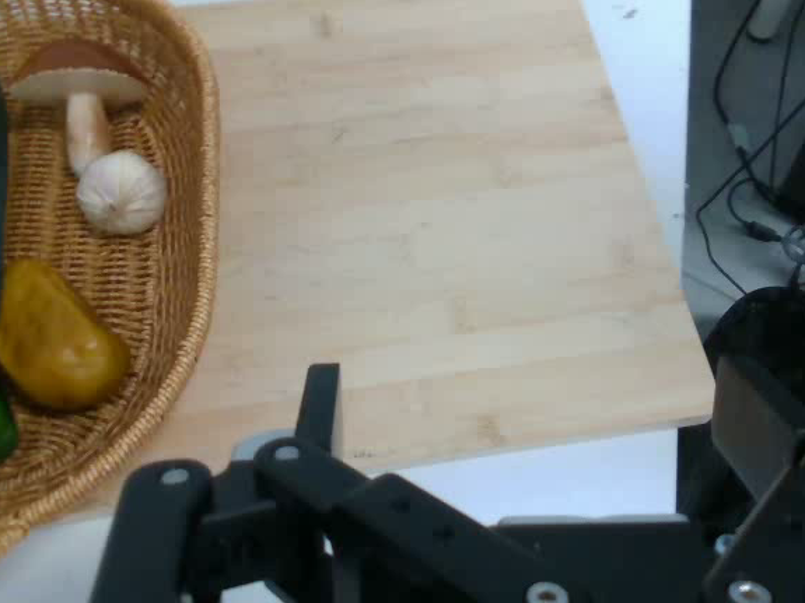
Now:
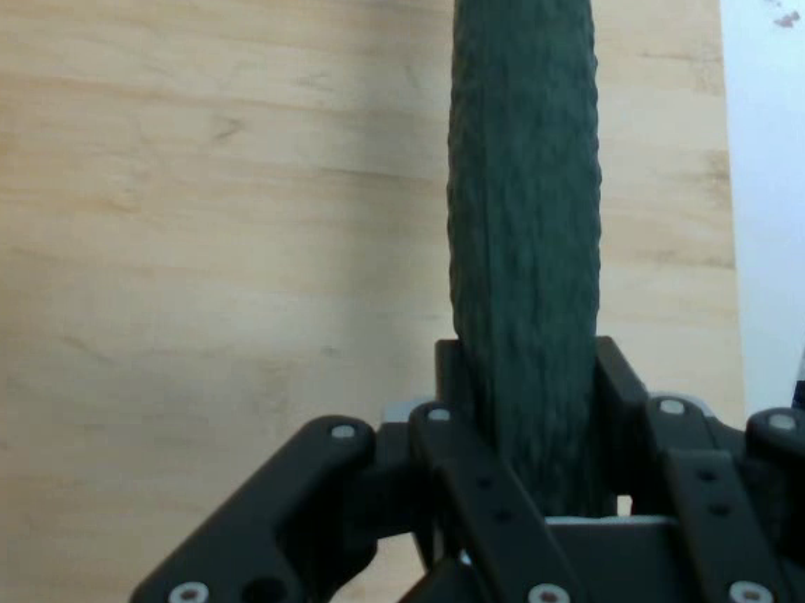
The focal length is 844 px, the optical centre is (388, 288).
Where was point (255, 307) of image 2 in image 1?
[379, 213]
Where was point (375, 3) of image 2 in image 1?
[396, 56]
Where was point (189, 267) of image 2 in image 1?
[340, 202]
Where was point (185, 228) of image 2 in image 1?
[332, 185]
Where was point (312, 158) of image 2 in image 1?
[386, 138]
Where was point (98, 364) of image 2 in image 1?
[309, 255]
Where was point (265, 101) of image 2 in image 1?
[353, 116]
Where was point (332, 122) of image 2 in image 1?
[391, 118]
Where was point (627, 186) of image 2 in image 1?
[558, 114]
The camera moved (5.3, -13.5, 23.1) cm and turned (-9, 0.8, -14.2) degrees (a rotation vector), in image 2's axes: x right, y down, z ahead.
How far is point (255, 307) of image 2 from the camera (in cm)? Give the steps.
In image 1: (379, 213)
Lens distortion: small
With the camera's turn undone = (379, 213) rotated by (9, -0.8, 14.2) degrees = (403, 76)
Disparity in y = 76 - 307 = -231 px
Pixels from centre = 76 - 288 = -212 px
Depth = (focal length * move down - pixels from centre * move ahead) / disparity = (844 * (-13.5) - (-212) * 23.1) / (-231) = (-11394 - (-4897.2)) / (-231) = -6496.8 / (-231) = 28.1 cm
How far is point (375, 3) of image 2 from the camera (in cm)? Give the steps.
In image 1: (396, 56)
Lens distortion: small
With the camera's turn undone = (396, 56) rotated by (9, -0.8, 14.2) degrees = (461, -84)
Disparity in y = -84 - 3 = -87 px
Pixels from centre = -84 - 288 = -372 px
Depth = (focal length * move down - pixels from centre * move ahead) / disparity = (844 * (-13.5) - (-372) * 23.1) / (-87) = (-11394 - (-8593.2)) / (-87) = -2800.8 / (-87) = 32.2 cm
